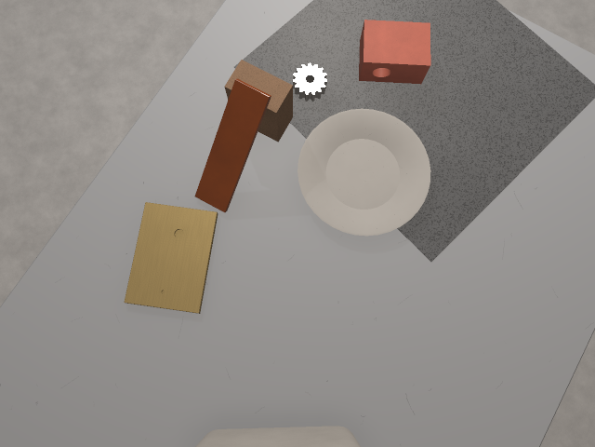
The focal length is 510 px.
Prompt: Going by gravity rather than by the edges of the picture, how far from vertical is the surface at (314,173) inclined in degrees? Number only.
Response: 70

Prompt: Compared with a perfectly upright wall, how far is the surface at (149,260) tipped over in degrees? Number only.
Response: 90

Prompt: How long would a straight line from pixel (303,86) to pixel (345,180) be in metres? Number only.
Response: 0.15

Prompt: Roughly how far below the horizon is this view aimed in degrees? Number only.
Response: 77

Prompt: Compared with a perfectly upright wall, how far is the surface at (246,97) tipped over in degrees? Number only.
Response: 52

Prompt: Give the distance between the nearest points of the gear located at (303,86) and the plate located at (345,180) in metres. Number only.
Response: 0.04

